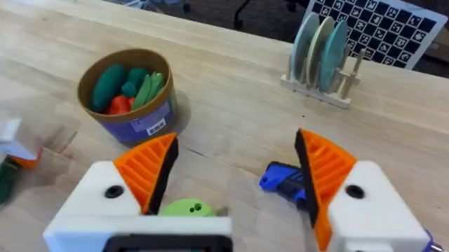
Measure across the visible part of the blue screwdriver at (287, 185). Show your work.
Physical span ≈ 4.6 cm
Opposite edges: (282, 196), (296, 167)
Apparent span = √((296 - 282)² + (196 - 167)²) = 32 px
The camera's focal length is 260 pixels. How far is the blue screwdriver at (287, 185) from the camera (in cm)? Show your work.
Distance from the camera = focal length · physical span / apparent span = 260 · 4.6 / 32 = 37.4 cm
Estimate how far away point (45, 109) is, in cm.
48.7
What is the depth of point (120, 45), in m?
0.590
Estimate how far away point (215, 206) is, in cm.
36.2
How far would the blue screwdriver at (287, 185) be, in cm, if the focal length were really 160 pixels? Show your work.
Distance from the camera = focal length · physical span / apparent span = 160 · 4.6 / 32 = 23.0 cm
